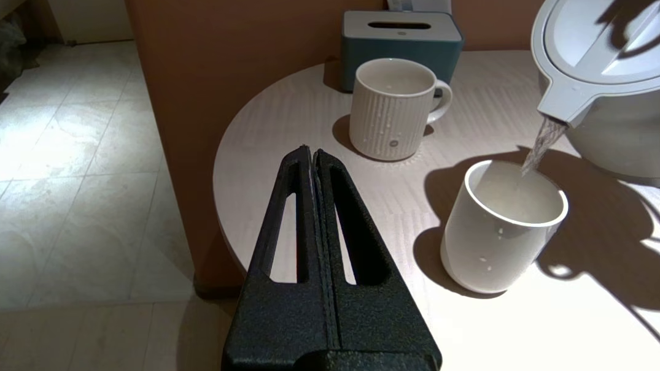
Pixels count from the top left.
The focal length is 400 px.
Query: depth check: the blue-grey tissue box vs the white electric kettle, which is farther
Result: The blue-grey tissue box.
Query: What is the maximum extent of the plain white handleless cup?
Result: Around 11.2 centimetres.
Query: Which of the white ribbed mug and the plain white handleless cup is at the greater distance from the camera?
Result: The white ribbed mug.
